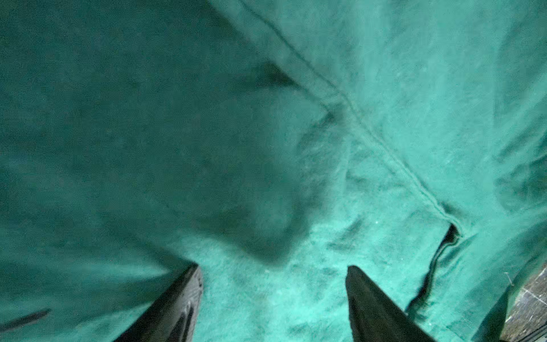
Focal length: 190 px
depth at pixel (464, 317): 220 millimetres
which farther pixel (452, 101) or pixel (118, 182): pixel (452, 101)
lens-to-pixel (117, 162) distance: 67 millimetres
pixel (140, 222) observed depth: 76 millimetres
